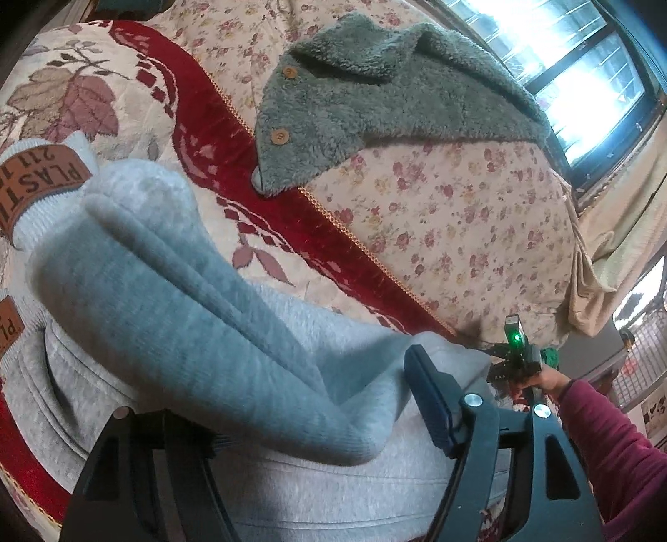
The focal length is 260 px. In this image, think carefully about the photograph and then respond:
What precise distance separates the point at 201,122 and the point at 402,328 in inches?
18.22

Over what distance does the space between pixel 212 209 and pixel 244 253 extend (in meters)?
0.079

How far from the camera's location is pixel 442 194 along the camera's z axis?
1.462ft

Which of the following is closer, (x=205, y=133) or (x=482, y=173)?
(x=205, y=133)

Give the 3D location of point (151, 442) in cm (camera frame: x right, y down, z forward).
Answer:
(-6.8, 6.1, 6.4)

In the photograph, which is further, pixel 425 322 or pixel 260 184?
pixel 425 322

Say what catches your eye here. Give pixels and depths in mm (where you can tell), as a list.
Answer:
- bright window (584,63)
- red-and-cream blanket (200,125): 287 mm
- green fleece garment (375,96): 325 mm
- floral sheet (459,217): 463 mm

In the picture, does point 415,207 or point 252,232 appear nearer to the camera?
point 252,232

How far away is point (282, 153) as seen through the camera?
34.3 centimetres

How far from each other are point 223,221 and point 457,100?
0.458 metres

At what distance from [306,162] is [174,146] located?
0.192m

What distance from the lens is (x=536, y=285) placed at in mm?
586

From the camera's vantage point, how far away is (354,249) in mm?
426

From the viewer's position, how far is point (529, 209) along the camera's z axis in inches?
18.84

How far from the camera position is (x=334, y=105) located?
32.7cm

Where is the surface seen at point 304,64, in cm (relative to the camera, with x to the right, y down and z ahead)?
(-4.5, -36.1, 31.5)

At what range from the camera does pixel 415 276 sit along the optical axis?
0.471 metres

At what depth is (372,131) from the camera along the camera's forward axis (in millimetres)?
342
